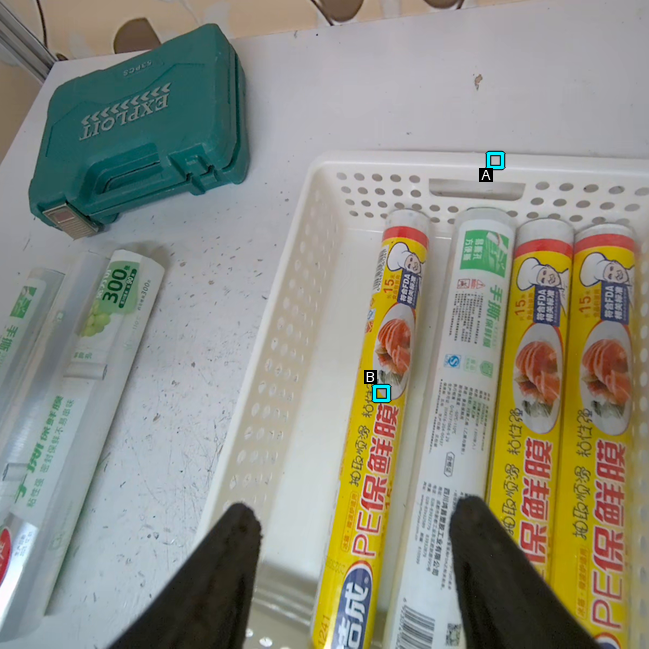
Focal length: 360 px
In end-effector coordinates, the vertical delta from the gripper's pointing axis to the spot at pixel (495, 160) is 7 cm up.
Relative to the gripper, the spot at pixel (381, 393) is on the right.
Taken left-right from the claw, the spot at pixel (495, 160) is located 10 cm right.
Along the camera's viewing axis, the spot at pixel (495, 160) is 25 cm out.
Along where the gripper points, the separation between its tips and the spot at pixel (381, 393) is 15 cm.
